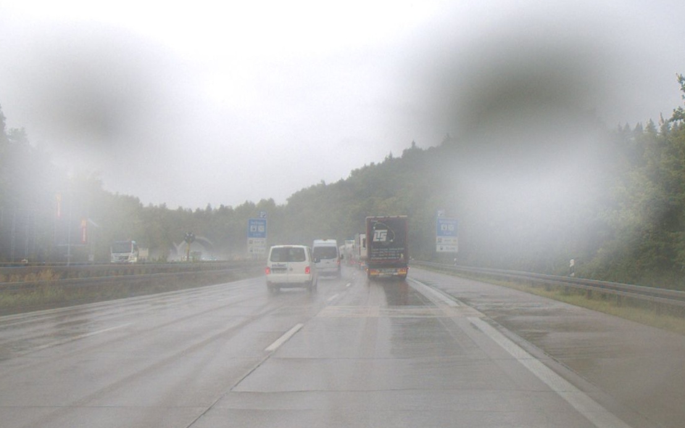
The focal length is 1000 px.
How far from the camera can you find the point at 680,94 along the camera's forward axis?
132 feet

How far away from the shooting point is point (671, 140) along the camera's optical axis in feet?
111

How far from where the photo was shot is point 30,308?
29.2 meters

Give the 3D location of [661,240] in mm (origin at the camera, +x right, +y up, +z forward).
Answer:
(12358, -984, 37806)

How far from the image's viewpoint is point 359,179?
204 ft

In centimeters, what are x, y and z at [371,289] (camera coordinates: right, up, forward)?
(181, -450, 6219)

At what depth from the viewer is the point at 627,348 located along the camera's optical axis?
623 inches

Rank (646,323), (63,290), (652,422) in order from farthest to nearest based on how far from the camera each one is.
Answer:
(63,290) > (646,323) > (652,422)

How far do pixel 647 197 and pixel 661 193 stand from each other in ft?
2.54

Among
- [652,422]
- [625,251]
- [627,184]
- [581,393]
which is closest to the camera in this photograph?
[652,422]

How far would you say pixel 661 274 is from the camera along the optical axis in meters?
37.5

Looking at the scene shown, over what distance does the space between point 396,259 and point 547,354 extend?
154 feet

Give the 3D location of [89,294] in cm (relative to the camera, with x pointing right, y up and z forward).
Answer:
(-878, -268, 3544)

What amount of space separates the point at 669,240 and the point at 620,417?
29.6 meters

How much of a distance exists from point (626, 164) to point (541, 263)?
47.3 ft

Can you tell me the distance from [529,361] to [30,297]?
19280 mm

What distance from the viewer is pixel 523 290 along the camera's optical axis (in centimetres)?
4146

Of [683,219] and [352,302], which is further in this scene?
[352,302]

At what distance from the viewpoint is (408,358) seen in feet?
203

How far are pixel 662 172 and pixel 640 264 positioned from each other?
407 centimetres

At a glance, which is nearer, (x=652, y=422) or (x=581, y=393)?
(x=652, y=422)

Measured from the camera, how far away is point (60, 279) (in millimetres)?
31810
